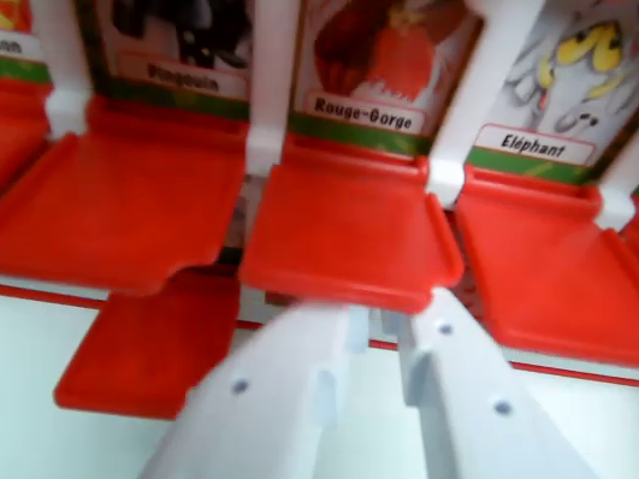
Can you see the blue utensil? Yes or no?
No.
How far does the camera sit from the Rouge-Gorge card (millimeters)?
65
